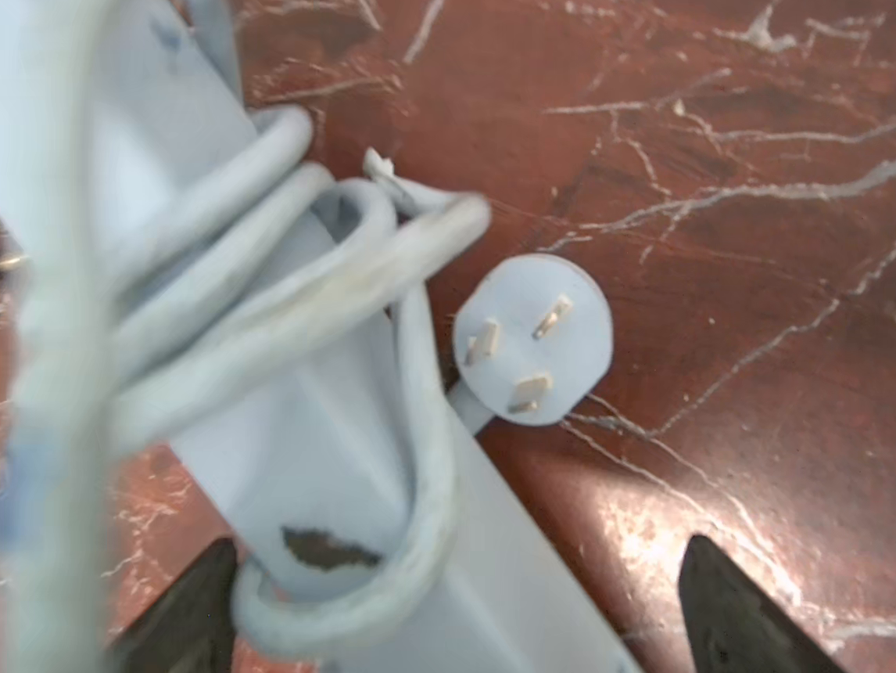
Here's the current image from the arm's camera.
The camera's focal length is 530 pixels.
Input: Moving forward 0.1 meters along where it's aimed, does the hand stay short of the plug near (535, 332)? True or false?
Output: false
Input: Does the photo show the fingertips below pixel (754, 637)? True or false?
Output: false
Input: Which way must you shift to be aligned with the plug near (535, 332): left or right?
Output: right
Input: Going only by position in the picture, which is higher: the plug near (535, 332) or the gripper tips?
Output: the plug near (535, 332)
